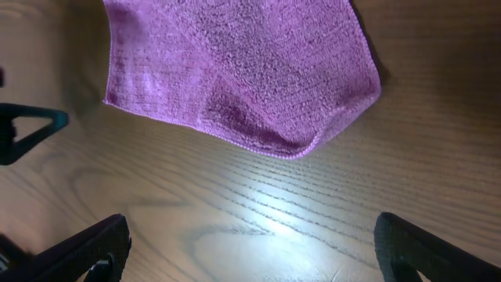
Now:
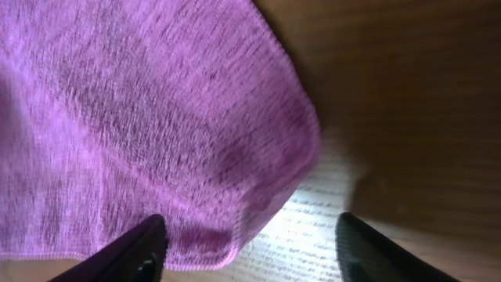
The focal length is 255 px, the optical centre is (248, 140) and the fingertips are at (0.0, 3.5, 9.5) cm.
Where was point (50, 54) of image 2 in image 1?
[192, 5]
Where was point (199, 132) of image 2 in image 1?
[291, 75]
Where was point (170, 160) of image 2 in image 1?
[268, 89]
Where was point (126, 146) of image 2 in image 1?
[238, 76]
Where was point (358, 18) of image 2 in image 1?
[415, 21]
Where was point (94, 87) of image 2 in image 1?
[220, 33]
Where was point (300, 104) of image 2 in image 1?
[368, 67]
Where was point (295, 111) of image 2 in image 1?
[363, 71]
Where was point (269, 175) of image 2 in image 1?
[335, 110]
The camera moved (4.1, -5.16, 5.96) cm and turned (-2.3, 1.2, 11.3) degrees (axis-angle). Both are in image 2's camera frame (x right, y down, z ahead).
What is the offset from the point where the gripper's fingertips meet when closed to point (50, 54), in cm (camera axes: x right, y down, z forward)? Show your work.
Same point in image 1: (192, 5)
Lens distortion: small
With the camera's turn undone = (192, 5) rotated by (2.3, -1.2, -11.3) degrees = (158, 5)
Shift in x = 158 − 50 = 108 px
Pixels from centre = 158 − 248 = -90 px
Depth = (focal length × move right − pixels from centre × move ahead) / shift = (255 × 4.1 − (-90) × 5.96) / 108 = (1045.5 − (-536.4)) / 108 = 1581.9 / 108 = 14.6 cm
Right of the camera ≈ -11.5 cm
Down from the camera ≈ -5.0 cm
From the fingertips = (right, down, depth) − fingertips = (-11.5, -5.0, 14.6) − (0.0, 3.5, 9.5) = (-11.5, -8.5, 5.1) cm
Between the fingers? no
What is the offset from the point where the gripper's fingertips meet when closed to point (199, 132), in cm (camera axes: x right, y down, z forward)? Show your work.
Same point in image 1: (291, 75)
Lens distortion: small
With the camera's turn undone = (291, 75) rotated by (2.3, -1.2, -11.3) degrees = (271, 57)
Shift in y = 57 − 132 = -75 px
Pixels from centre = 57 − 140 = -83 px
Depth = (focal length × move down − pixels from centre × move ahead) / shift = (255 × (-5.16) − (-83) × 5.96) / (-75) = (-1315.8 − (-494.68)) / (-75) = -821.12 / (-75) = 10.9 cm
Right of the camera = (x − centre x) × depth / focal length = (199 − 248) × 10.9 / 255 = -2.1 cm
Down from the camera = (y − centre y) × depth / focal length = (132 − 140) × 10.9 / 255 = -0.3 cm
From the fingertips = (right, down, depth) − fingertips = (-2.1, -0.3, 10.9) − (0.0, 3.5, 9.5) = (-2.1, -3.8, 1.4) cm
Between the fingers? no
